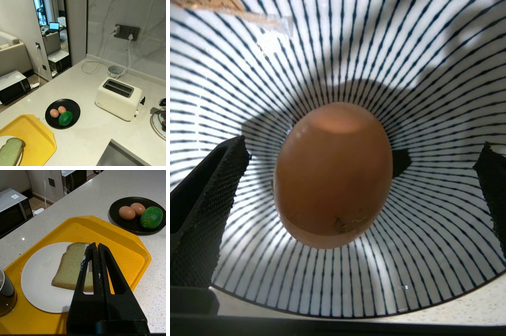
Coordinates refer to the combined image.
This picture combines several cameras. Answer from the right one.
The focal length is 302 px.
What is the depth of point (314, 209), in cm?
10.7
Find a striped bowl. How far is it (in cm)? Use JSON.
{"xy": [500, 93], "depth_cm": 11.3}
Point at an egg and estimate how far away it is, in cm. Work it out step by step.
Location: (332, 175)
Endpoints: (297, 239), (369, 112)
Size in pixels = sqrt((369 - 297)^2 + (239 - 112)^2) = 146 px
Physical size ≈ 5.5 cm
Depth = focal length * physical size / size in pixels = 302 * 5.5 / 146 = 11.4 cm
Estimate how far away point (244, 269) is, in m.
0.166
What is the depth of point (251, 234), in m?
0.168
